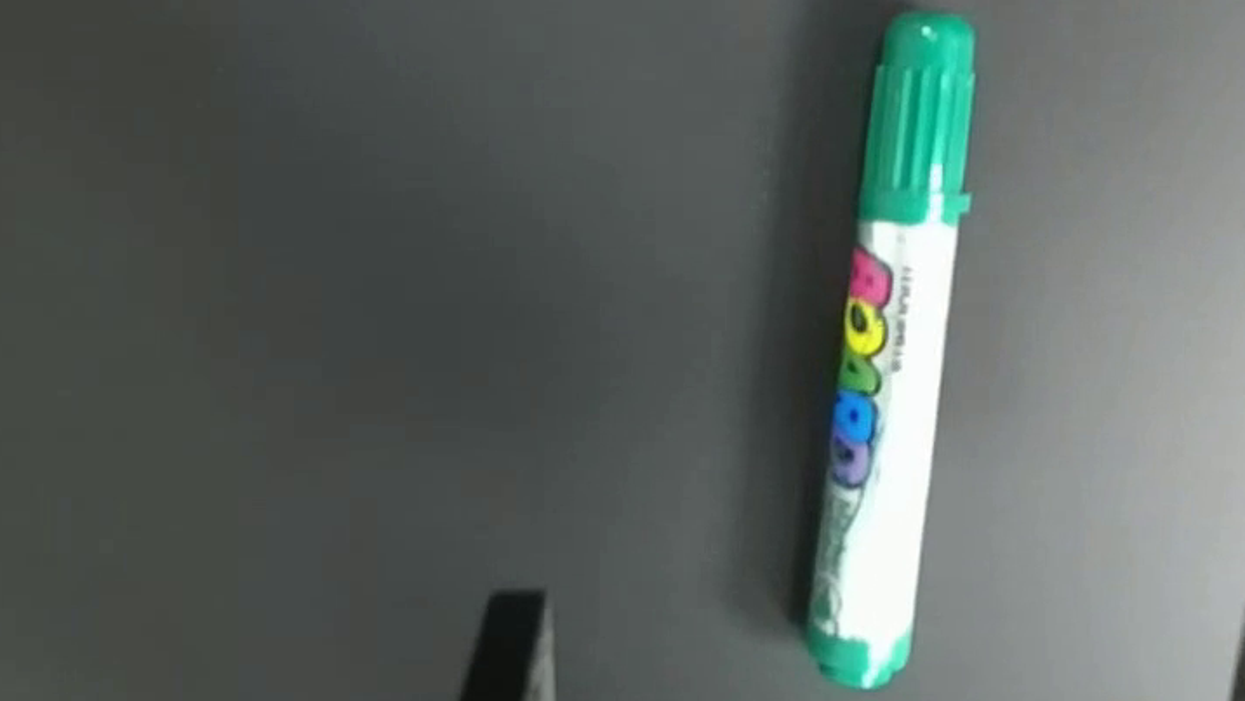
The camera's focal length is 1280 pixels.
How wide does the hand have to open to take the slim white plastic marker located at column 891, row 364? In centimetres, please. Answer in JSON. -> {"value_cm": 1.8}
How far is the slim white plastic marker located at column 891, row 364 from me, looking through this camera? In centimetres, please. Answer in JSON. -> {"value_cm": 22.2}
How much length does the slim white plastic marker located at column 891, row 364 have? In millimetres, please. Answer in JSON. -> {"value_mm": 120}
